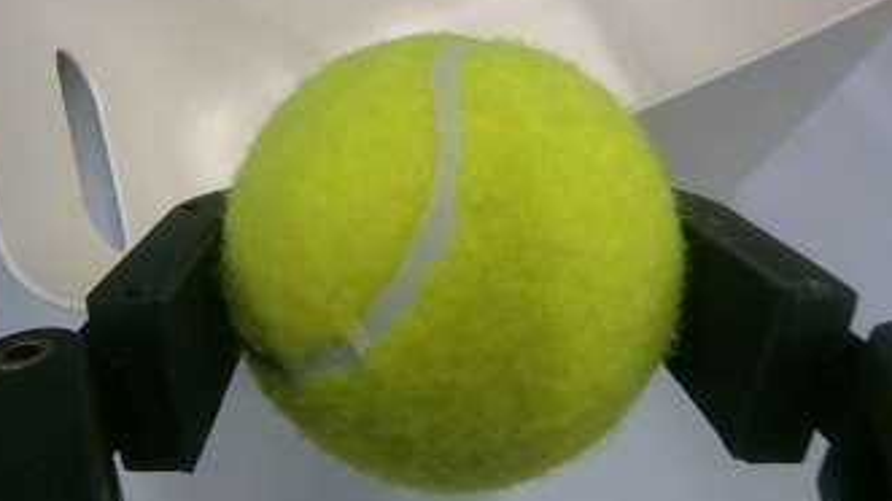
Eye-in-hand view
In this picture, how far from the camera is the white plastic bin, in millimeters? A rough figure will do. 258
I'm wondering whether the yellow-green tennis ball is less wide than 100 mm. Yes
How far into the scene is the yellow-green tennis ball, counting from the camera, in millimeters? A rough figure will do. 69
